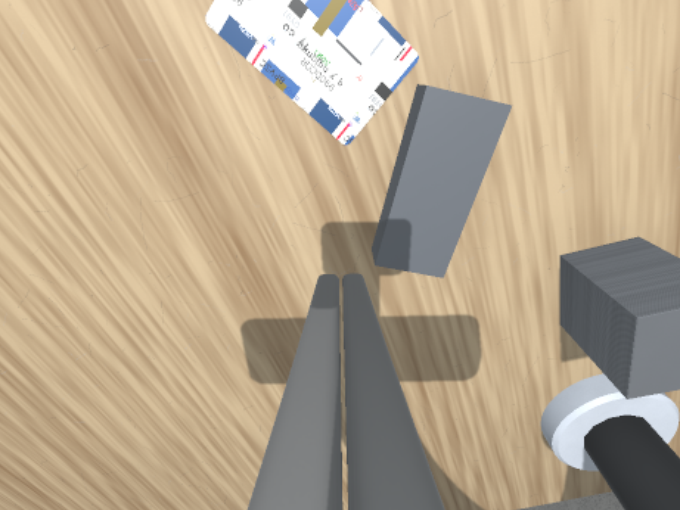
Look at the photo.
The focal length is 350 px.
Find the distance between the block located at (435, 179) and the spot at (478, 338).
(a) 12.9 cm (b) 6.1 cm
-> a
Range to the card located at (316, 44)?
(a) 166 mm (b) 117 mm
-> a
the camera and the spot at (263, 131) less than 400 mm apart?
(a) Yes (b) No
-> a
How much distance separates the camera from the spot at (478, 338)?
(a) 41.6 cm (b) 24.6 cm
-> b
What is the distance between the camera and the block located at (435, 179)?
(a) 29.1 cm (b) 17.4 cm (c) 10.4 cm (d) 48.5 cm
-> b
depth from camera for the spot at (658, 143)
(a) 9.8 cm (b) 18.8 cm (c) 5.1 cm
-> b
